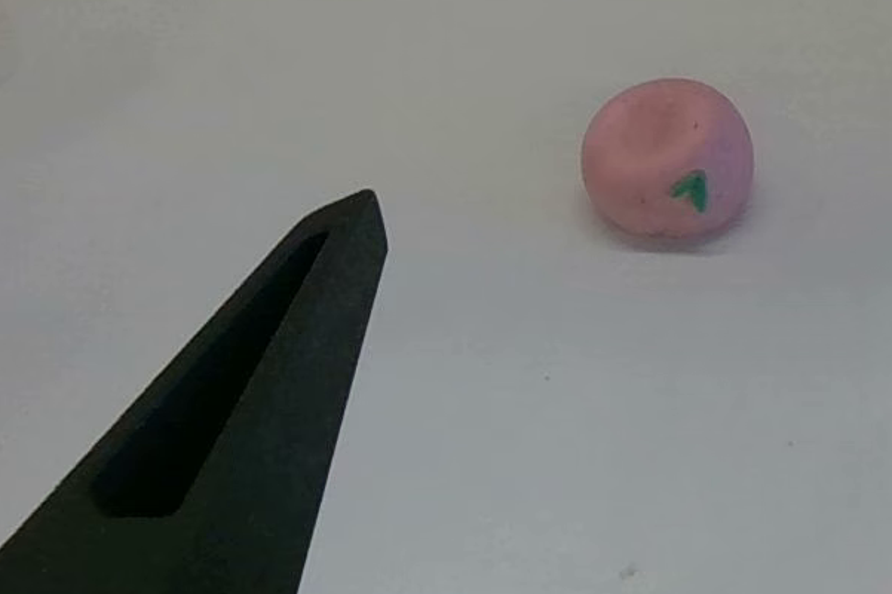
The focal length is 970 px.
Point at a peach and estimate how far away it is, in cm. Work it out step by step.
Location: (667, 156)
Edges: (581, 163), (754, 163)
Span in pixels = 754 - 581 = 173 px
Physical span ≈ 6.8 cm
Distance from the camera = focal length · physical span / span in pixels = 970 · 6.8 / 173 = 38.1 cm
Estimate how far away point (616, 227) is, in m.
0.396
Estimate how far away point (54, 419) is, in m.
0.334
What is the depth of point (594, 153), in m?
0.377
